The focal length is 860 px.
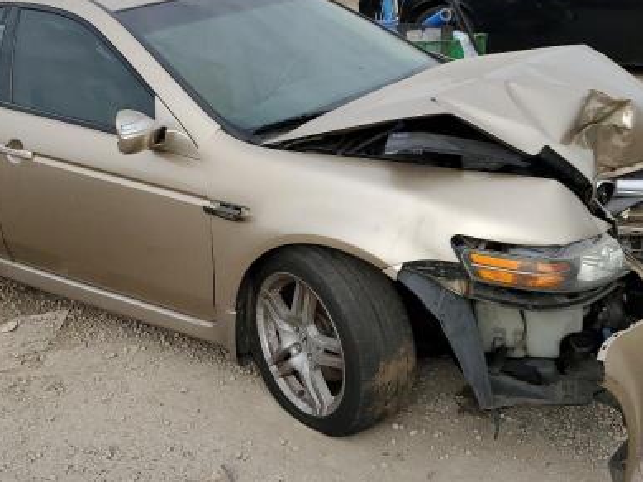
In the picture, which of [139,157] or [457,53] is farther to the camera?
[457,53]

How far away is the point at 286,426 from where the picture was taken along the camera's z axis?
10.4 feet

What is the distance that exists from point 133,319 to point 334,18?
1.69 metres

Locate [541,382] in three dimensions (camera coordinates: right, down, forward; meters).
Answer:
(0.66, 0.43, 2.69)

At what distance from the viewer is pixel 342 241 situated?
278 cm

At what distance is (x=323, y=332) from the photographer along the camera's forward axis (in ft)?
9.95

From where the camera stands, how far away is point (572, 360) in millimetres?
2747

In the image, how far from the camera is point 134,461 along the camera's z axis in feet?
9.97

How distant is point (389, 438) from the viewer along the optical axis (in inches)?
122

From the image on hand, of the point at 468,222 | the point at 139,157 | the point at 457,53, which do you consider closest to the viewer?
the point at 468,222

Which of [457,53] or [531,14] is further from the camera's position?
[531,14]

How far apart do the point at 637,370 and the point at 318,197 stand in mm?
1087

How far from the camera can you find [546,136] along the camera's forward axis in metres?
2.82

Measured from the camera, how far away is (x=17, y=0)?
3734mm

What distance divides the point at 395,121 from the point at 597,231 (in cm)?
71

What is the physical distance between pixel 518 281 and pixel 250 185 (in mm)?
964

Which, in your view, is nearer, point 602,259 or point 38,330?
point 602,259

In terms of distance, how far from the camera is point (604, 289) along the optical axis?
8.87 feet

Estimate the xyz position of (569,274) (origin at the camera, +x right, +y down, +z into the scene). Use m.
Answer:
(0.72, 0.10, 2.59)

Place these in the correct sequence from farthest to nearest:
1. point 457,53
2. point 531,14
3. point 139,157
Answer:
point 531,14, point 457,53, point 139,157

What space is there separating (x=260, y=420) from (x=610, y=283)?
1334 mm

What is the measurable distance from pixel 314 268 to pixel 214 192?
0.49 metres

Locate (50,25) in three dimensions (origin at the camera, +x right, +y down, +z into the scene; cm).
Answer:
(-117, -93, 359)
